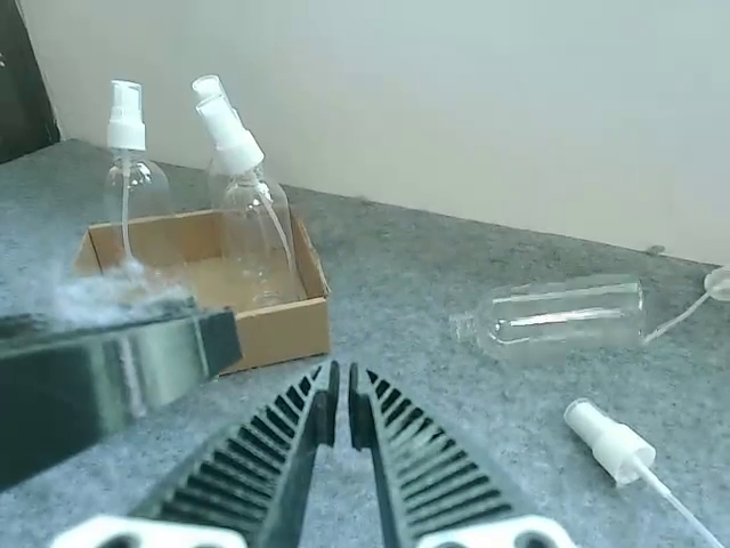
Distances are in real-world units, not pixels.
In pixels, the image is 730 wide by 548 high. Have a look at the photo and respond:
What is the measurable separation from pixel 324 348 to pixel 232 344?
0.178 meters

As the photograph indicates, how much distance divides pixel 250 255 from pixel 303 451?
0.842ft

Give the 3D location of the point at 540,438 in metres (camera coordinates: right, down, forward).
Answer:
(0.084, 0.085, 0.268)

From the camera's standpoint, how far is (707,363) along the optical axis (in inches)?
12.39

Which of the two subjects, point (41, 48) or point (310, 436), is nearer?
point (310, 436)

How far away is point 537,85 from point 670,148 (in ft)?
0.362

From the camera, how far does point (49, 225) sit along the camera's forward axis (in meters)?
0.488

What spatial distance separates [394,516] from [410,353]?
0.246m

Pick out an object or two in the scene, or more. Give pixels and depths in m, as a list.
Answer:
- cardboard box (280,325): 0.304 m

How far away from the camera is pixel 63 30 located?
0.602 meters

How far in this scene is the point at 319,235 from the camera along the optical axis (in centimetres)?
46.3

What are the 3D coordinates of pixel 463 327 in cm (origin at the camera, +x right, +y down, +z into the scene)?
(5.7, 3.6, 34.8)

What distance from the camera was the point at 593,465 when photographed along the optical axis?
0.253 metres

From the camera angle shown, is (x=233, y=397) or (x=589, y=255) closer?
(x=233, y=397)

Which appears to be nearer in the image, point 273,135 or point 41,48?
point 273,135

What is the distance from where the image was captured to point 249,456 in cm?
9.2

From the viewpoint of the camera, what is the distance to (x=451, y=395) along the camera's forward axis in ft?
0.965

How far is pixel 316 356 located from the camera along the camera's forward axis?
325 millimetres
